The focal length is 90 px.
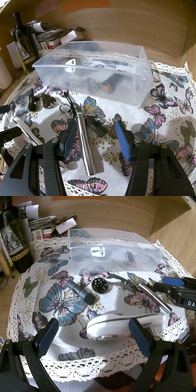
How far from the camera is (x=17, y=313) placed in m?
0.129

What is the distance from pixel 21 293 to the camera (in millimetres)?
160

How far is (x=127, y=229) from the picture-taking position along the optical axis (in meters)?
0.374

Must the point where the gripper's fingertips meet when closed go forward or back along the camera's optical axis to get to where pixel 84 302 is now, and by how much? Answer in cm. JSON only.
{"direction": "forward", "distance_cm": 3.8}

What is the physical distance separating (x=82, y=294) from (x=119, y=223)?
40.6 cm

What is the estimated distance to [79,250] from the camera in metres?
0.157

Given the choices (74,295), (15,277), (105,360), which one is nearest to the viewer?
(105,360)

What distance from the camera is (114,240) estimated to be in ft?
1.090

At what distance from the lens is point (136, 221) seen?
0.337 meters

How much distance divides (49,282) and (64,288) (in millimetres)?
42

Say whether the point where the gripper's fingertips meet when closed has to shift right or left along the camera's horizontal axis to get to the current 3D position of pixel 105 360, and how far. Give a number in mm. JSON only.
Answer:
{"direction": "right", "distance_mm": 18}

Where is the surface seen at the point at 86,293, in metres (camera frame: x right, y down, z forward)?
(-0.020, -0.002, 0.158)

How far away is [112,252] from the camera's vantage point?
0.177 m

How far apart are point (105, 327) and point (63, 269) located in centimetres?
17.3

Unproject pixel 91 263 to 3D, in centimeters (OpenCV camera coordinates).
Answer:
(-1.4, -6.5, 19.0)

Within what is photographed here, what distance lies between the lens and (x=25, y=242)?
0.166m

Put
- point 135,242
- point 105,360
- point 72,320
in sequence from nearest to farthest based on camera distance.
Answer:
1. point 105,360
2. point 72,320
3. point 135,242

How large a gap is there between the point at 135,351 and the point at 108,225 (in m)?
0.467

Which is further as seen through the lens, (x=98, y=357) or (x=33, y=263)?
(x=33, y=263)

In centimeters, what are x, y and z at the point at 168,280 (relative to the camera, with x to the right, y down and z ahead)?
(16.7, -3.2, 17.0)

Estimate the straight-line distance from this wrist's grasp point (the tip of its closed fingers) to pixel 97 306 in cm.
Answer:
3.7

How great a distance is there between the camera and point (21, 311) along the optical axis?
132mm

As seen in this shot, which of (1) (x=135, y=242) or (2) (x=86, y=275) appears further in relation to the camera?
(1) (x=135, y=242)

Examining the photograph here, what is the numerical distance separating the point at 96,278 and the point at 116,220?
358mm

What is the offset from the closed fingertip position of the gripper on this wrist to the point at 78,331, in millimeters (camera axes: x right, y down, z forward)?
(-23, 24, 3)

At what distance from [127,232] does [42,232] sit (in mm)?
303
